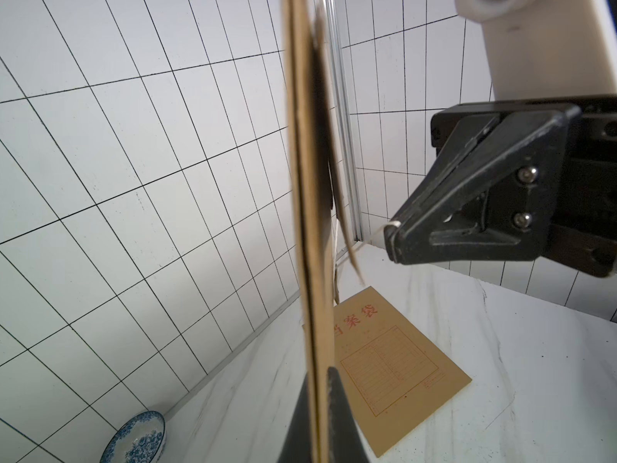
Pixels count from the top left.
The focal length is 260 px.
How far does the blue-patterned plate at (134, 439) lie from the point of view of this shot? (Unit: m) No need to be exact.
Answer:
Roughly 0.54 metres
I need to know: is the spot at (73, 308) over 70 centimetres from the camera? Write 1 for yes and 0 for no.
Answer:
0
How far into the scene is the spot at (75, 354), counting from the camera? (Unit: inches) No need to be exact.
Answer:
Roughly 19 inches
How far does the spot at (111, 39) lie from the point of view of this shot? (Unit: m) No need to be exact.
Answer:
Roughly 0.42 metres
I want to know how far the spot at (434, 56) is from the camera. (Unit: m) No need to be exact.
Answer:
Roughly 0.58 metres
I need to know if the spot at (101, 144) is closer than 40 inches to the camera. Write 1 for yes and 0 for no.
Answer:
1
